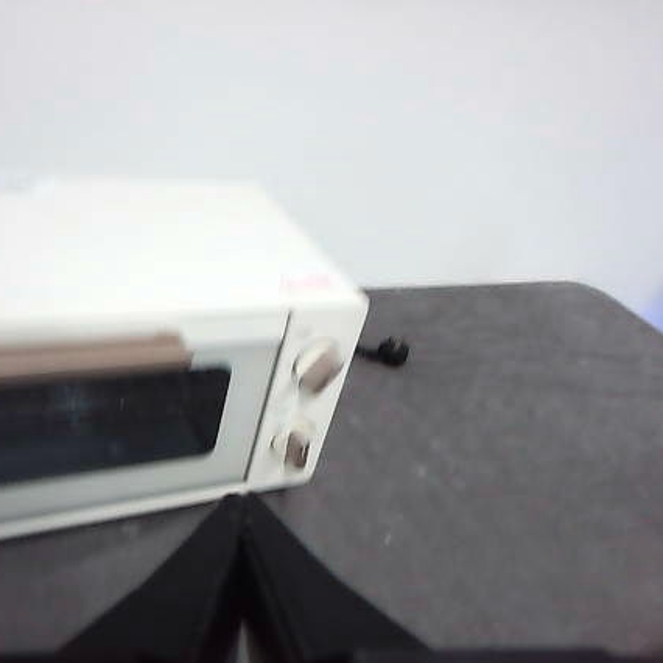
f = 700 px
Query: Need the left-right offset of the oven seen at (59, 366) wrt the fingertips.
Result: Approximately 10.4 cm to the left.
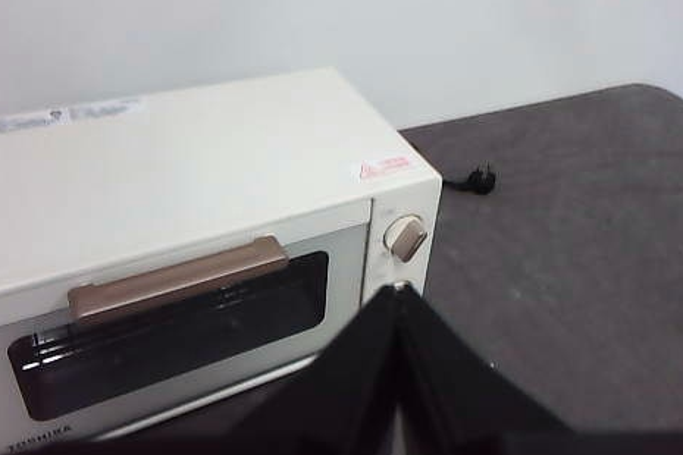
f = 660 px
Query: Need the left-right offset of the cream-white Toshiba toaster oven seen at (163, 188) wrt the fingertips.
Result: Approximately 16.9 cm to the left.
